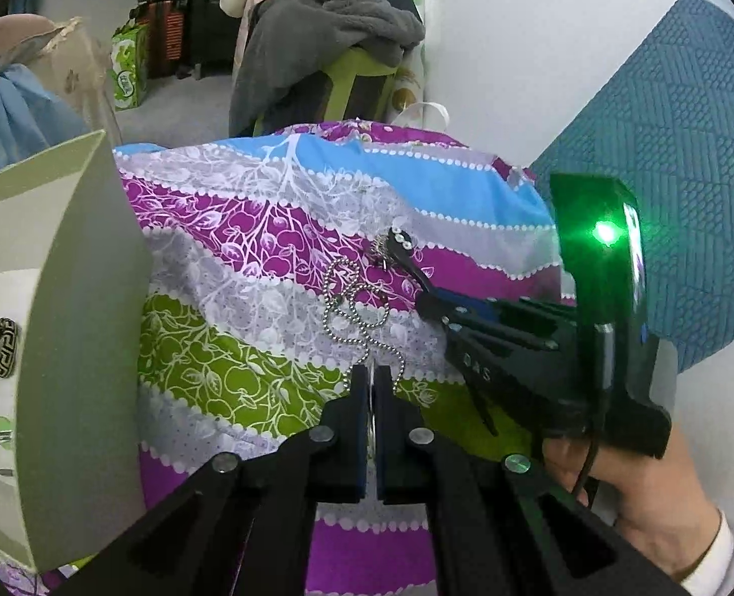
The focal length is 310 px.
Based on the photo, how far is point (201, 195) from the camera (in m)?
0.211

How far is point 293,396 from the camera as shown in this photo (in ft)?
0.544

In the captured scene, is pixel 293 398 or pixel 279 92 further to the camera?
pixel 279 92

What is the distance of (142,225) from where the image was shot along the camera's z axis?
0.531 feet

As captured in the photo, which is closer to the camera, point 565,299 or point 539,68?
point 565,299

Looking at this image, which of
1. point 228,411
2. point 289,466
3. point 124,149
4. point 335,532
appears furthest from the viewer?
point 124,149

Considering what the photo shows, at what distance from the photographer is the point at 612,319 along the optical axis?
84 millimetres

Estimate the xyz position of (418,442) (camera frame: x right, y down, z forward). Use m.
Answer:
(0.014, 0.041, 0.080)

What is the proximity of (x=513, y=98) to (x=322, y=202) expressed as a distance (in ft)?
1.492

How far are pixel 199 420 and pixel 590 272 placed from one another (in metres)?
0.193

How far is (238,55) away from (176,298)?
1.020 m

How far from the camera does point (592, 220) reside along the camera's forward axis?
0.278ft

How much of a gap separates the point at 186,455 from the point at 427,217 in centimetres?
27.0

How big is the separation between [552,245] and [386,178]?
180mm

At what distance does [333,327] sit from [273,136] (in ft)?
0.659

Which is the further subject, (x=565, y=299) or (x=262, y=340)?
(x=565, y=299)

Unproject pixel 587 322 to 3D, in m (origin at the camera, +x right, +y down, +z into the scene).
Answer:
(0.082, 0.009, 0.093)

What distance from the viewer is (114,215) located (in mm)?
110

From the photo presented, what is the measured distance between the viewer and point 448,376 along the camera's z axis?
210 millimetres

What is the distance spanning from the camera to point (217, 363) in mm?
163

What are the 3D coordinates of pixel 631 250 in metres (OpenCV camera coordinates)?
(0.089, -0.016, 0.075)

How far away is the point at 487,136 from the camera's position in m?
0.523

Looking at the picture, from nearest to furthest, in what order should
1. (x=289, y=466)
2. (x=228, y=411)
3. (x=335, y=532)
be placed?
1. (x=289, y=466)
2. (x=335, y=532)
3. (x=228, y=411)
